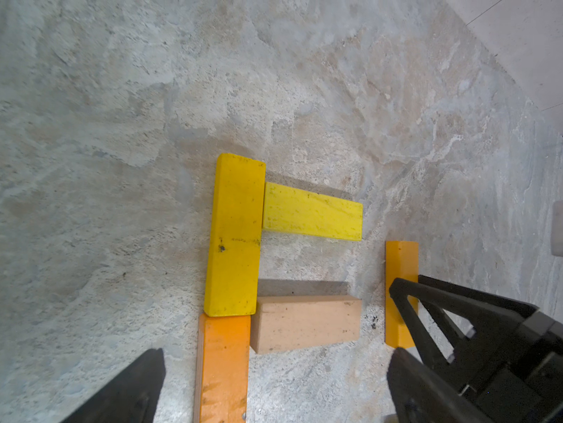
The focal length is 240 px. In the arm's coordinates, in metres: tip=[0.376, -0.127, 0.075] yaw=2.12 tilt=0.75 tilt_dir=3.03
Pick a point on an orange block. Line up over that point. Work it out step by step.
Orange block: pixel (223, 354)
Where the gripper would land: (234, 322)
Offset right in the picture ~ -0.006 m
Offset up in the picture ~ -0.016 m
Picture right, in the arm's axes = (cos(yaw), sin(yaw)) = (cos(2.12), sin(2.12)) = (-0.522, 0.853)
Picture up, in the arm's axes = (-sin(yaw), cos(yaw)) = (-0.853, -0.522)
Move = offset right * picture right + offset up * picture up = -0.006 * (-0.522, 0.853) + (-0.016) * (-0.853, -0.522) = (0.017, 0.003) m
Goal = tip + move = (0.376, -0.127) + (0.017, 0.003) = (0.393, -0.124) m
Length of the move = sqrt(0.017**2 + 0.003**2) = 0.017 m
Lined up before the move (within 0.02 m)? 0.017 < 0.02, so yes
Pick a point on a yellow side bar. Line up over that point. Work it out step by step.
Yellow side bar: pixel (302, 212)
Where the gripper would land: (234, 322)
Offset right in the picture ~ 0.045 m
Offset up in the picture ~ 0.063 m
Picture right, in the arm's axes = (cos(yaw), sin(yaw)) = (cos(2.12), sin(2.12)) = (-0.522, 0.853)
Picture up, in the arm's axes = (-sin(yaw), cos(yaw)) = (-0.853, -0.522)
Move = offset right * picture right + offset up * picture up = 0.045 * (-0.522, 0.853) + 0.063 * (-0.853, -0.522) = (-0.077, 0.005) m
Goal = tip + move = (0.376, -0.127) + (-0.077, 0.005) = (0.299, -0.122) m
Length of the move = sqrt((-0.077)**2 + 0.005**2) = 0.077 m
Lined up before the move (within 0.02 m)? 0.077 >= 0.02, so no
